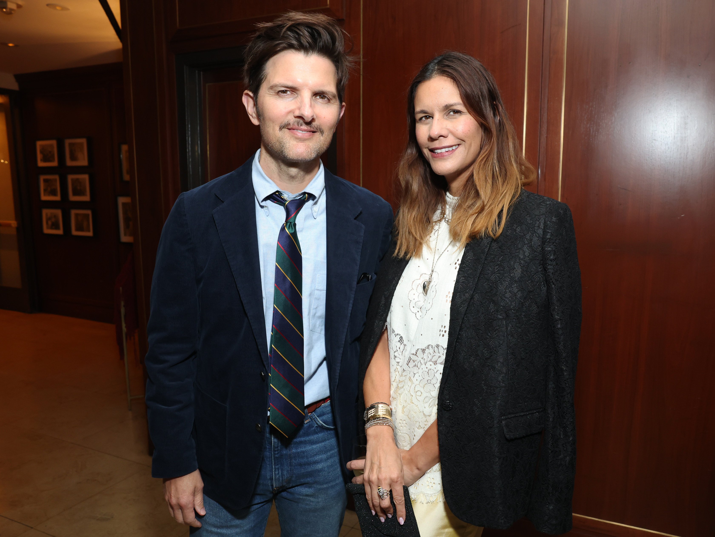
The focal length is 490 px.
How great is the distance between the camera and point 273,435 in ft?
4.80

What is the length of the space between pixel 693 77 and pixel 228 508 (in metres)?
2.33

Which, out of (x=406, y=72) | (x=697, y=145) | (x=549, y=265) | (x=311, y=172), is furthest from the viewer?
(x=406, y=72)

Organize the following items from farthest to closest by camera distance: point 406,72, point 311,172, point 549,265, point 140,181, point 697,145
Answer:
point 140,181, point 406,72, point 697,145, point 311,172, point 549,265

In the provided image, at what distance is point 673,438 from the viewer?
7.04ft

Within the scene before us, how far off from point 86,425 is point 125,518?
1371mm

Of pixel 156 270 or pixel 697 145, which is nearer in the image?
pixel 156 270

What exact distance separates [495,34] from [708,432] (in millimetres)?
1943

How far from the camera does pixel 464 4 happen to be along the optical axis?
2.21 m

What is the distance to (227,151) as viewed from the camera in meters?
2.87

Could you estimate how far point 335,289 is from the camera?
1497 millimetres

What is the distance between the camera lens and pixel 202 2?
2.71 meters

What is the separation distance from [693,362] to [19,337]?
22.3ft

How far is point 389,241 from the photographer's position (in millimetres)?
1735

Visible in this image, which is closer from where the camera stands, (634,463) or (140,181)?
(634,463)

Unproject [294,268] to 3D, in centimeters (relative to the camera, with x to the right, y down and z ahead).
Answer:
(-18, 0, 143)

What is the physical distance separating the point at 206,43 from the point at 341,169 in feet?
3.47

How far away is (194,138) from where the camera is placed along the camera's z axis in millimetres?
2910

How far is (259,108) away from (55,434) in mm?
3345

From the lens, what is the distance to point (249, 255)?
1405mm

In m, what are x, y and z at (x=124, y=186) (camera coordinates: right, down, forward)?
(-3.00, -1.05, 6.37)

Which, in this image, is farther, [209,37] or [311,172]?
[209,37]

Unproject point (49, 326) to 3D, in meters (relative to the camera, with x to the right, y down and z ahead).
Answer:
(-4.06, 0.77, 6.54)
